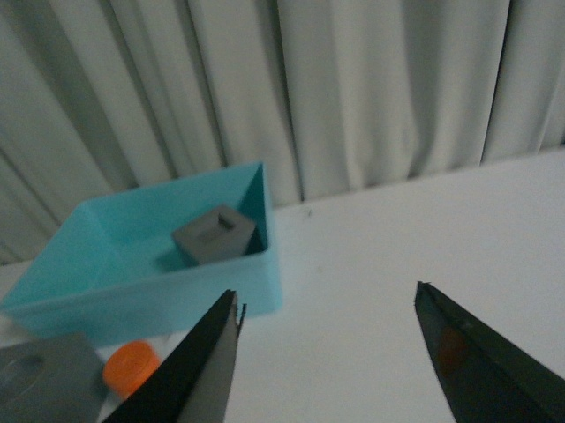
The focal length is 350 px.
**Question:** Is it the case that the spot at pixel column 490, row 251 lies farther from the camera than the spot at pixel column 483, row 103?
**Answer:** No

**Question:** What's the distance from my viewpoint to the spot at pixel column 27, row 304?
**Answer:** 39.3 cm

**Question:** What is the distance between the camera and the spot at pixel column 495, row 383?
**Answer:** 6.7 cm

**Question:** The spot at pixel column 131, row 137 — depth?
**Answer:** 52.5 cm

